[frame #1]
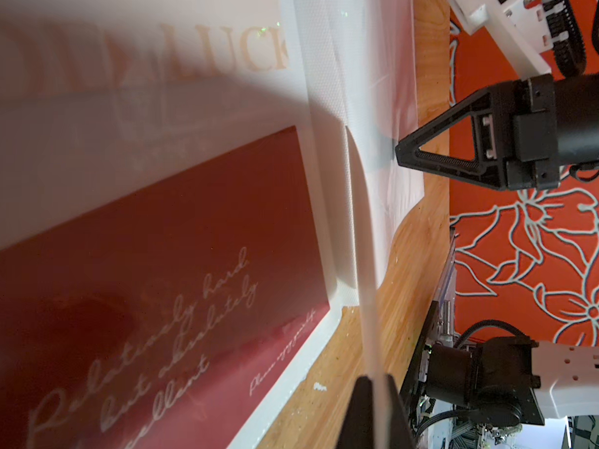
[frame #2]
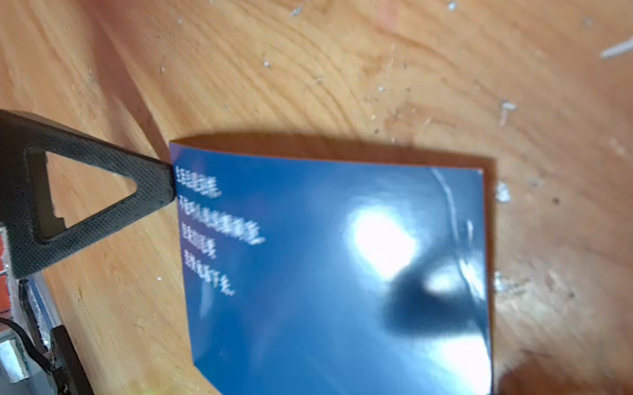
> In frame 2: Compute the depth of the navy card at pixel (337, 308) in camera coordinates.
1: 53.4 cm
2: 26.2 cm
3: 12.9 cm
3
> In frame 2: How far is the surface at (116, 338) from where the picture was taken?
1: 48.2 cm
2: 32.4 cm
2
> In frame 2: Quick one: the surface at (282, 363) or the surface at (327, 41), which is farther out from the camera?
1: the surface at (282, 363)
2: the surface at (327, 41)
1
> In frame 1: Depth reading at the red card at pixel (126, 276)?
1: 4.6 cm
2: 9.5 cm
2
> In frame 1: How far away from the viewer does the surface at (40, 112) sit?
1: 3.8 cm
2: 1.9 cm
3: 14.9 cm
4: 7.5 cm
4
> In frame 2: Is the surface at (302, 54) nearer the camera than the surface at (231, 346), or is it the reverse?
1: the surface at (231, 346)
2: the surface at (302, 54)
2
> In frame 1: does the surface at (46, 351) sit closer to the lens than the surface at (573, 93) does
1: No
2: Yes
2
